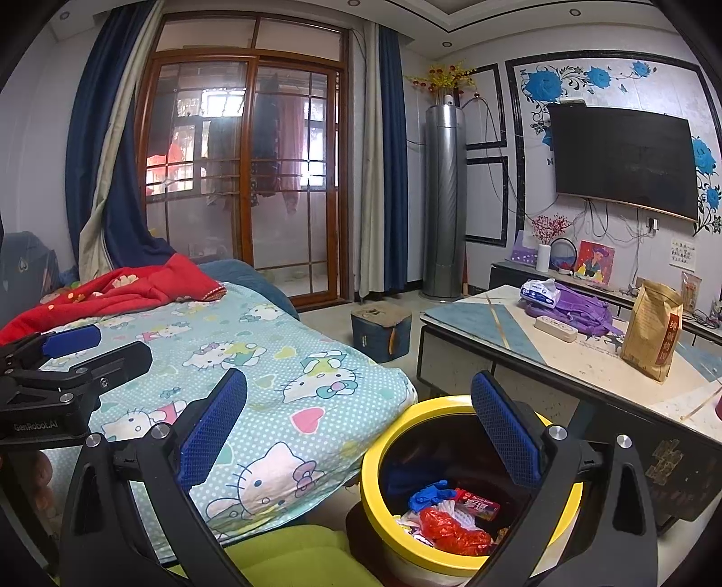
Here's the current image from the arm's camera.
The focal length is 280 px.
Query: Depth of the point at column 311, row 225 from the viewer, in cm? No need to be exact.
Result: 223 centimetres
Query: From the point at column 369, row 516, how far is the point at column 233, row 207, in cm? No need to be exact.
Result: 204 centimetres
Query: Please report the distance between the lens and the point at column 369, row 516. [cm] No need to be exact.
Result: 21 centimetres
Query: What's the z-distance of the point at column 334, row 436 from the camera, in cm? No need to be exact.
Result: 25 centimetres
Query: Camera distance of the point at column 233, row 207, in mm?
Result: 1809 millimetres
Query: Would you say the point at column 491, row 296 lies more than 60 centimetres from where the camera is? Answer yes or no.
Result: yes
